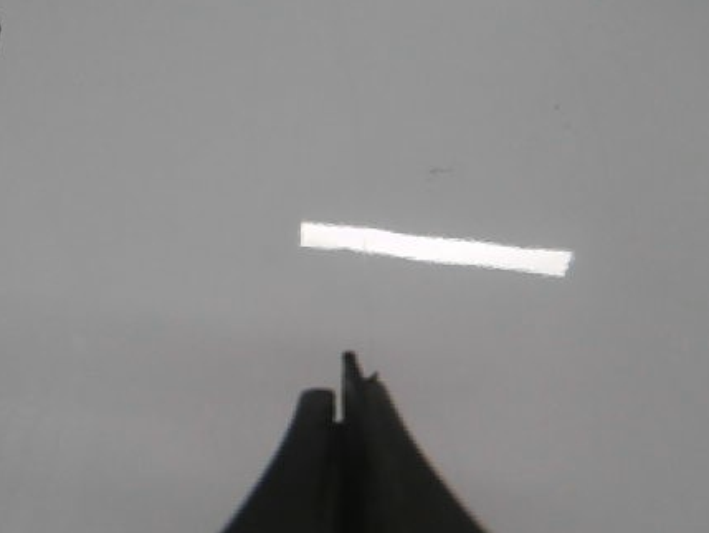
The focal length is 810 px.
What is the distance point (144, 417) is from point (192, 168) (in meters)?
0.100

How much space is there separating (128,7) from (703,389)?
272 millimetres

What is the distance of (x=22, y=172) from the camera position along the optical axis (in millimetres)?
325

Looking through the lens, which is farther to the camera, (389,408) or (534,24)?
(534,24)

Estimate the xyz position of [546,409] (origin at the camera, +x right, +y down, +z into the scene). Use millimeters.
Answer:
(74, 55, 320)

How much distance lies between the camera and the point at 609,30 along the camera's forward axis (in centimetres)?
32.6

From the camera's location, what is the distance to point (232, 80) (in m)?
0.325

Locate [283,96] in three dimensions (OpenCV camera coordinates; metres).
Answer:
(-0.029, -0.068, 0.325)

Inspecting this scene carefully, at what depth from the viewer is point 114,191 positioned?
0.324 m

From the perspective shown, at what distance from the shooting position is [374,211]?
1.060 feet

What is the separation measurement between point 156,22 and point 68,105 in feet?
0.161

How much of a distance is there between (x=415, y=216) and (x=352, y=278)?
35 millimetres

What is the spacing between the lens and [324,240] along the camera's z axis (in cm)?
32.3

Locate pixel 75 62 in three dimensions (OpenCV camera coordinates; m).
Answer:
(-0.114, -0.083, 0.326)

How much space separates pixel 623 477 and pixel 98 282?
217mm

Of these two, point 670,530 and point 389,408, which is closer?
point 389,408

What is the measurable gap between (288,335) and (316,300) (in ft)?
0.058

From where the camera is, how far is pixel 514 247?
0.322 meters

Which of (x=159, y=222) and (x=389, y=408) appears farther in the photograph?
(x=159, y=222)

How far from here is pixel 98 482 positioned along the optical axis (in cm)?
32.1

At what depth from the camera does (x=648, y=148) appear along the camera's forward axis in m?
0.324
